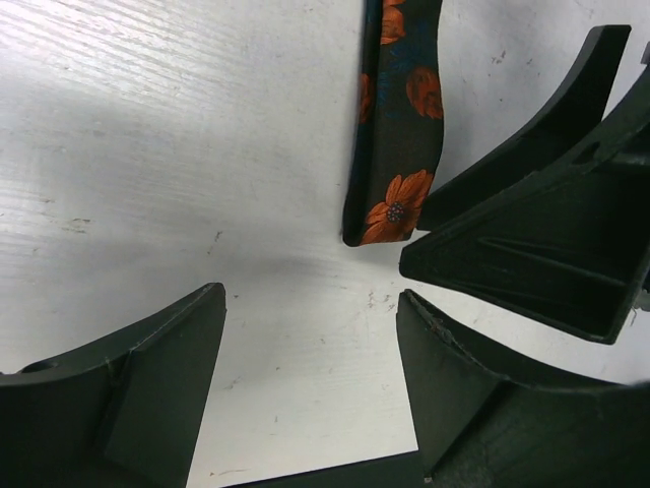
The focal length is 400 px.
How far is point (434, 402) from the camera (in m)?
0.098
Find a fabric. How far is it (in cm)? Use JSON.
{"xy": [398, 147], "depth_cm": 17.1}
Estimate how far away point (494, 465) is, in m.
0.066
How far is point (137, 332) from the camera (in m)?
0.095
